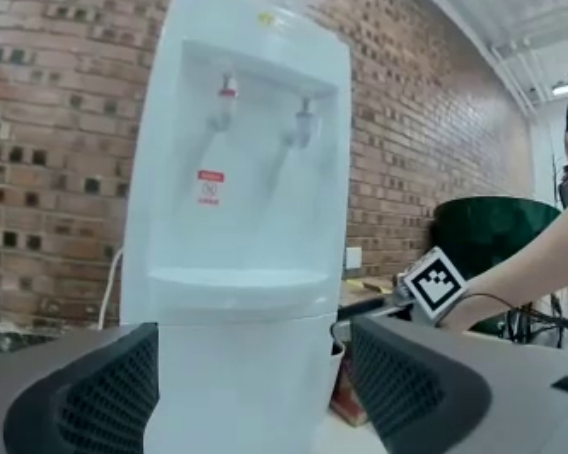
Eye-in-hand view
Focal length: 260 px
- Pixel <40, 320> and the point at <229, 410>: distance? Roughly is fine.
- roughly 659 mm
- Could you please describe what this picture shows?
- A white water dispenser with two taps stands in front of a brick wall, with gripper fingers at the lower edges and a person's arm beside a device bearing a black-and-white square marker on the right.
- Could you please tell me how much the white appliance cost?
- I'm sorry, but the photo can't tell me its price.
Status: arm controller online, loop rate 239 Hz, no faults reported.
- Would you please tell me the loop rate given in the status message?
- It is 239 Hz.
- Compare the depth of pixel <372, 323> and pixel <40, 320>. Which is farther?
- pixel <40, 320>
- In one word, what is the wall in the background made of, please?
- Brick
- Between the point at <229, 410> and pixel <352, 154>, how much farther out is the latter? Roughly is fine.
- roughly 766 mm
